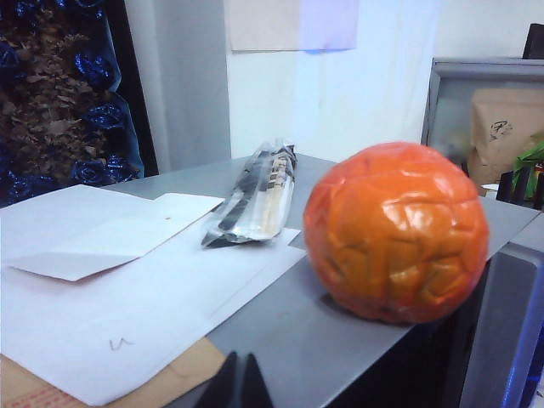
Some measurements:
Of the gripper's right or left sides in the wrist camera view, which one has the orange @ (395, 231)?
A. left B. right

B.

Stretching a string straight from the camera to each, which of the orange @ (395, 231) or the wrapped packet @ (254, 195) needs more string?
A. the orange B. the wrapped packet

B.

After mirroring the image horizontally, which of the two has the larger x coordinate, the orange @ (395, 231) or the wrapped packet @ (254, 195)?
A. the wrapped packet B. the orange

A.

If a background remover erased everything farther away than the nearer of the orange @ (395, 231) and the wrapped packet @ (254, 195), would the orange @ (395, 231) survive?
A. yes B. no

A.

